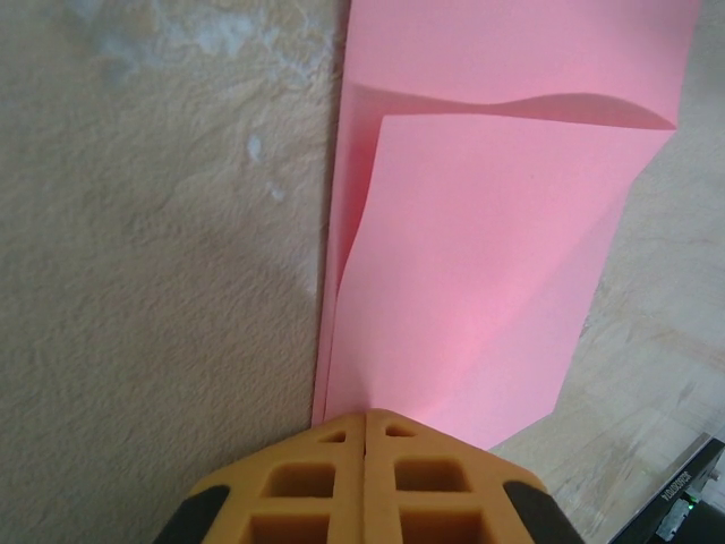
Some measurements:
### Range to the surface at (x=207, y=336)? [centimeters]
The camera is 6.4 cm from the surface at (x=207, y=336).

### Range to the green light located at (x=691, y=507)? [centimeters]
The camera is 35.6 cm from the green light located at (x=691, y=507).

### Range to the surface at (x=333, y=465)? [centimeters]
The camera is 7.0 cm from the surface at (x=333, y=465).

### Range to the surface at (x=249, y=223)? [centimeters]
The camera is 6.1 cm from the surface at (x=249, y=223).

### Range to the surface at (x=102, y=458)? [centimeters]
The camera is 6.2 cm from the surface at (x=102, y=458).

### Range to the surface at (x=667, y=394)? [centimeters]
The camera is 24.5 cm from the surface at (x=667, y=394).

